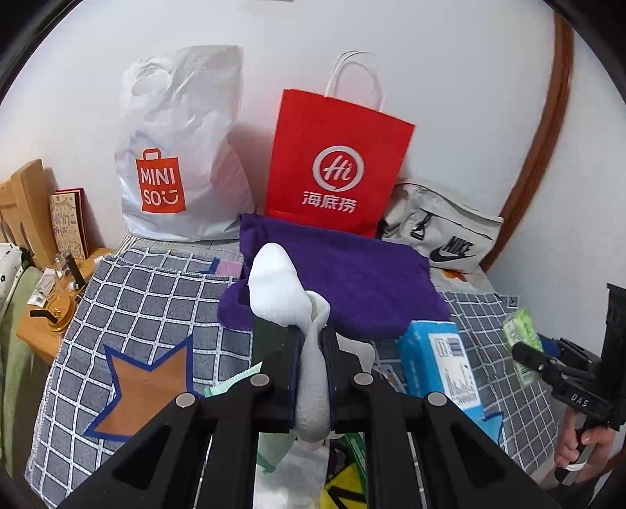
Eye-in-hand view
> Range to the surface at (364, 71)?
34.6 cm.
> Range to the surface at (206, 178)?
29.1 cm.
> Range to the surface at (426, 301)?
38.2 cm.
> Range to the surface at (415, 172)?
51.0 cm.
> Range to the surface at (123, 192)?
29.9 cm.
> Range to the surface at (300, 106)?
30.5 cm.
